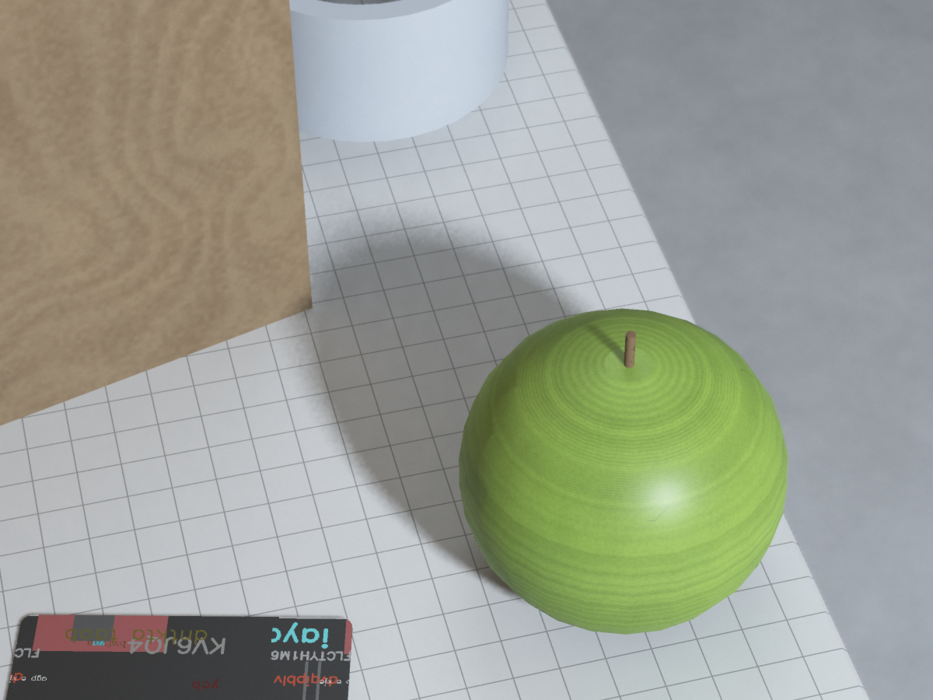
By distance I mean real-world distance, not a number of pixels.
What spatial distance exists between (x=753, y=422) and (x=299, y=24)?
222 millimetres

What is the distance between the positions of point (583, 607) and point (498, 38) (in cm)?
24.3

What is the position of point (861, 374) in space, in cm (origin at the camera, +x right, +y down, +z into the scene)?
(27.8, 1.7, 164.2)

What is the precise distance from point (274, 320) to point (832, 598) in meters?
0.887

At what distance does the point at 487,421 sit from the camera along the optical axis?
57.0 centimetres

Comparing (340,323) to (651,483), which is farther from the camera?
(340,323)

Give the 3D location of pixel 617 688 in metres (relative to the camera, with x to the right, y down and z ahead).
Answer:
(0.038, 0.085, 0.588)

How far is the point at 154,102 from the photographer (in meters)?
0.605

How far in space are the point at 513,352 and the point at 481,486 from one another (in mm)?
36

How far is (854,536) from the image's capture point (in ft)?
5.046

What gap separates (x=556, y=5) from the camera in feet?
6.380

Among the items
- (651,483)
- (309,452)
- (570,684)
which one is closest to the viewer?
(651,483)

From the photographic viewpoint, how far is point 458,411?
0.656 m

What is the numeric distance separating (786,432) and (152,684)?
3.472ft

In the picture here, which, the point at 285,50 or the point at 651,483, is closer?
the point at 651,483

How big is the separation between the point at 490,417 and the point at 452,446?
7.8 cm

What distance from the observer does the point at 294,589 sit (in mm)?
611

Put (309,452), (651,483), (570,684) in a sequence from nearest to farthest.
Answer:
(651,483)
(570,684)
(309,452)

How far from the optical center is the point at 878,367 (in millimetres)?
1647

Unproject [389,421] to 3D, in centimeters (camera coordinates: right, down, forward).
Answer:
(-2.2, 2.0, 65.3)

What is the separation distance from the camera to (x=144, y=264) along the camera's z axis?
0.641m

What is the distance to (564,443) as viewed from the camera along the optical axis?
553 mm
